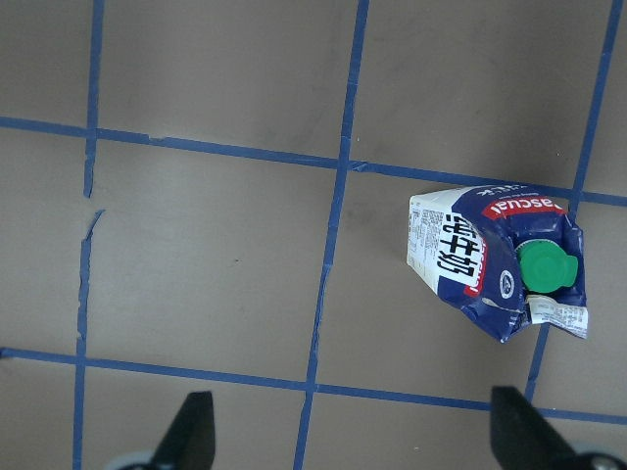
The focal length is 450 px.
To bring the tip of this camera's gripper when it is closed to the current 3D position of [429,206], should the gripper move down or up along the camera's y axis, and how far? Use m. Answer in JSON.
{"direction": "up", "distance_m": 0.083}

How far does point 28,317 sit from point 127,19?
319mm

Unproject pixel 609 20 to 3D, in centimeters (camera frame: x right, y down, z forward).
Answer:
(27.6, -20.2, 42.6)

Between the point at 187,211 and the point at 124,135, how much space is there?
3.68 inches

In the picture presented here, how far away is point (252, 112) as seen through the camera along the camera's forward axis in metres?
0.437

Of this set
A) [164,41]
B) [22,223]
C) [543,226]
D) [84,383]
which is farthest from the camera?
[84,383]

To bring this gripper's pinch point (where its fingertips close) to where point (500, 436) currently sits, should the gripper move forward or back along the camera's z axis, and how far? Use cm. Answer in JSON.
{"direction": "back", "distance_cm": 2.2}

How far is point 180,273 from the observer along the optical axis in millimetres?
465

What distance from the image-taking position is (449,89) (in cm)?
43.6

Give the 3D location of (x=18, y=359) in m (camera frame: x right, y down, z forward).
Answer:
(-0.322, 0.137, 0.480)

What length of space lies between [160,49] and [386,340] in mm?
367

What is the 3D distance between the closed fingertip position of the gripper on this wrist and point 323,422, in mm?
371

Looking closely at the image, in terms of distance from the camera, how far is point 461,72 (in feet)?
1.422

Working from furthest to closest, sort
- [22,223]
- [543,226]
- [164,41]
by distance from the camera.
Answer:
[22,223]
[164,41]
[543,226]

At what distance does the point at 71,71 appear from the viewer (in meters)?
0.428

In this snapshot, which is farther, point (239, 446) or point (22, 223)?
point (239, 446)

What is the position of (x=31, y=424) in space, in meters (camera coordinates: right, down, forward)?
(-0.316, 0.212, 0.494)

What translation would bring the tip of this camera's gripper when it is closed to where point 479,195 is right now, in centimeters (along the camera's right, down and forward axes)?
(10.4, -8.6, 16.5)

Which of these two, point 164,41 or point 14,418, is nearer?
point 164,41

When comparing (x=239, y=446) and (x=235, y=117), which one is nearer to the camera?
(x=235, y=117)

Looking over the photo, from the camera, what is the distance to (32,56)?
1.394ft

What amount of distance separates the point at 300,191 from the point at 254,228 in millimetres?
60

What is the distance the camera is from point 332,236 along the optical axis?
461mm

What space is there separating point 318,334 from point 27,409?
12.97 inches

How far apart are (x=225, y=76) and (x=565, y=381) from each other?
0.480m

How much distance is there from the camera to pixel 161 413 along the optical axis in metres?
0.494

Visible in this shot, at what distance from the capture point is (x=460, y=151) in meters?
0.447
